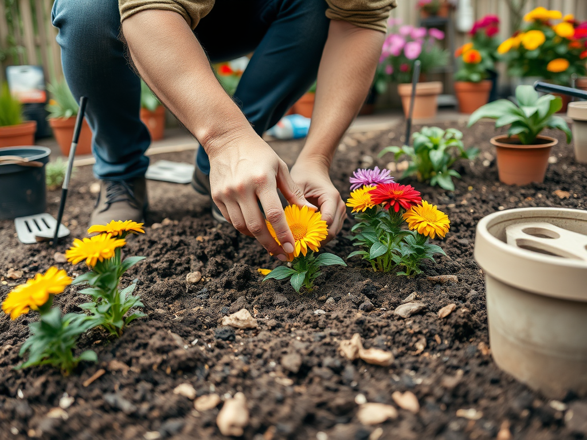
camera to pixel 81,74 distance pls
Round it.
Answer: 131 cm
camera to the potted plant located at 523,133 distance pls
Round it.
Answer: 153 cm
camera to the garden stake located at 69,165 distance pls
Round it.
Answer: 134 cm
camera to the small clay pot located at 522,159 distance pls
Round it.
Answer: 148 cm
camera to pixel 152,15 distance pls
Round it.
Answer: 105 cm
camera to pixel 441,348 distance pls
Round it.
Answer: 95 cm
